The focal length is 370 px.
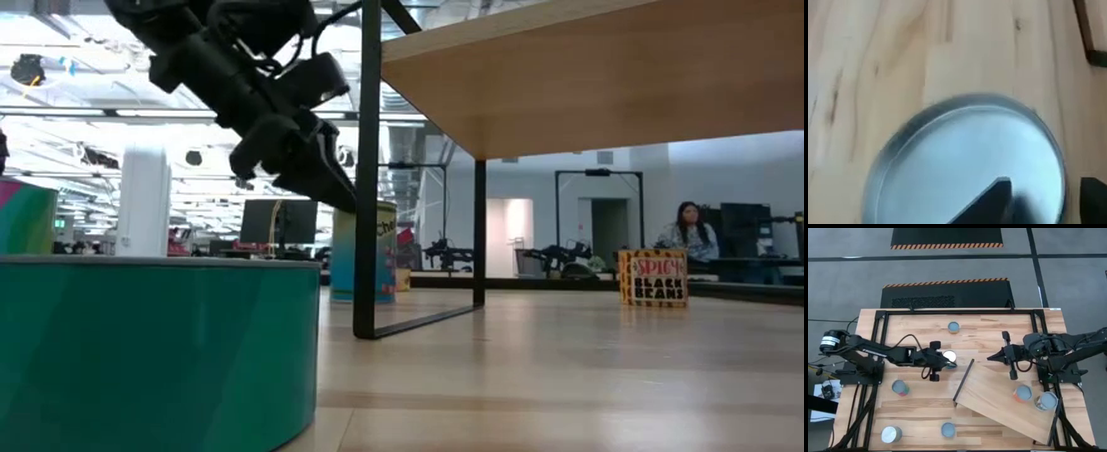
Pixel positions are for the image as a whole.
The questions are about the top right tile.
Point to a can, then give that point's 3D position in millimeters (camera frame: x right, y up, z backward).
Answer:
(965, 192), at (3, -25, -114)

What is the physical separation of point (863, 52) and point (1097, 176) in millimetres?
216

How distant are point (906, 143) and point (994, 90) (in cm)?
12.0

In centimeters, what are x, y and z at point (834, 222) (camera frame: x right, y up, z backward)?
(-7.9, -7.2, -24.9)

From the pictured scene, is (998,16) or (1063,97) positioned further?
(998,16)

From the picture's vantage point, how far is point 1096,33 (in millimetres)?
229

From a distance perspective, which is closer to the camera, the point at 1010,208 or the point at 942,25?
the point at 1010,208

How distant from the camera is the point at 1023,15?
264 millimetres

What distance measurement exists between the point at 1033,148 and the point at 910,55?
7.88 inches

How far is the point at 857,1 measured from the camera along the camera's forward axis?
0.357 metres

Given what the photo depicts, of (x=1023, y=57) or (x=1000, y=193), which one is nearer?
(x=1000, y=193)

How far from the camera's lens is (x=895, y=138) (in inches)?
5.24

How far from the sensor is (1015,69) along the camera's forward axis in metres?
0.244

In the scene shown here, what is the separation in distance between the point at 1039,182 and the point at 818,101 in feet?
0.818

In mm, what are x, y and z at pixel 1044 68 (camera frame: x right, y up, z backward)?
(56, 28, -234)

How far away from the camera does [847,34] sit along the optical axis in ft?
1.115

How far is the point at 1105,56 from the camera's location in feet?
0.718

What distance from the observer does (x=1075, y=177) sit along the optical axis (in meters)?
0.192
